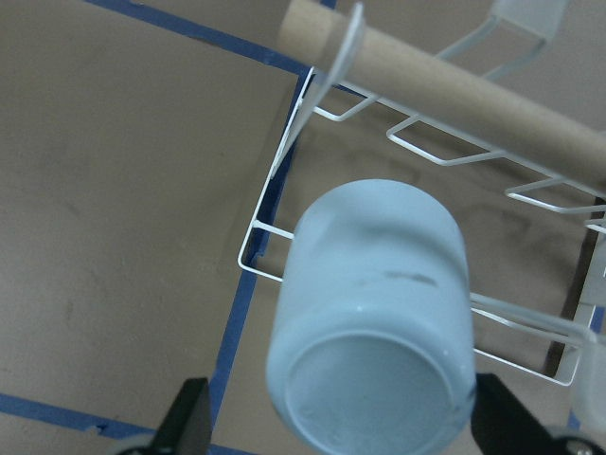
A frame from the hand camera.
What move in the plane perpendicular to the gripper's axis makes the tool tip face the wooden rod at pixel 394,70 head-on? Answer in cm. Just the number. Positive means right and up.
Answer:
+0.9, +9.9
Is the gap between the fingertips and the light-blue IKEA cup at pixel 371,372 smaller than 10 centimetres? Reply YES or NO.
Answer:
YES
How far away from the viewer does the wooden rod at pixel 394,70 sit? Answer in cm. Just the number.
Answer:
10.0
